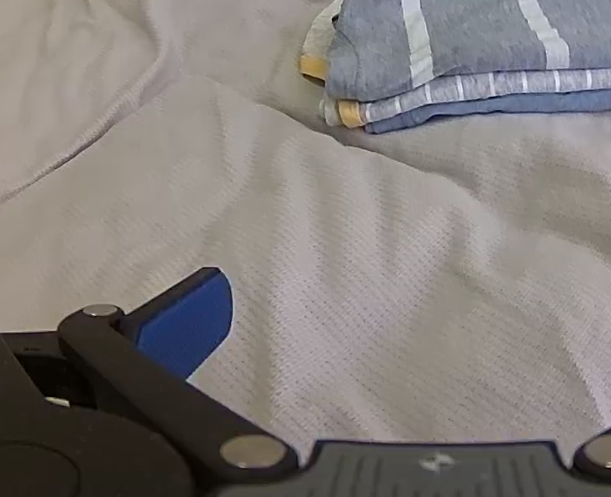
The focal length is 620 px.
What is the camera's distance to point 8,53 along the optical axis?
53.1 cm

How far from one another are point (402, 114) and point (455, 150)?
0.129 feet

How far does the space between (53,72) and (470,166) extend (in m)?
0.36

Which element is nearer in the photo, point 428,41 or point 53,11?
point 428,41

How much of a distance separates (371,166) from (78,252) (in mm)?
158

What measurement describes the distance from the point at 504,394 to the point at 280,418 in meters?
0.08

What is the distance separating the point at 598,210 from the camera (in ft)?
0.85

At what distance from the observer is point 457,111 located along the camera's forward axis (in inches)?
12.98

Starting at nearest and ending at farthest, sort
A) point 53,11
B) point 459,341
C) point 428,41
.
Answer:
point 459,341 → point 428,41 → point 53,11

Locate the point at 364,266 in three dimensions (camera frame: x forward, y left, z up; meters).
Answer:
(0.267, -0.025, -0.008)

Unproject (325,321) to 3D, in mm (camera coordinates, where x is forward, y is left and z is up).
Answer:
(247, -7, -29)

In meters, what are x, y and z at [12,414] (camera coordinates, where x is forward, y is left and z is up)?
(0.073, 0.038, -0.023)

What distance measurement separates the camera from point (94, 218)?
1.063ft

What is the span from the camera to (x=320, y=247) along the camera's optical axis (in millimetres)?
278

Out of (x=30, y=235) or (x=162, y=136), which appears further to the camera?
(x=162, y=136)

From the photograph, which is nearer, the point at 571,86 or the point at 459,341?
the point at 459,341

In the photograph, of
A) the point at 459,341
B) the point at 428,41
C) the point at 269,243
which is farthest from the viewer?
the point at 428,41

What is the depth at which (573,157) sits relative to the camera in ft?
0.93

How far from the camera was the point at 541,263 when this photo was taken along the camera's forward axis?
25.1cm

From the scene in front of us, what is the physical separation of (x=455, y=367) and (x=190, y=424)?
168 millimetres

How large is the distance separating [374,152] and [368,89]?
0.115 feet

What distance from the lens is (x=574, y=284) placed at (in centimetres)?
23.8

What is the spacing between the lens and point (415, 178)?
0.31 m
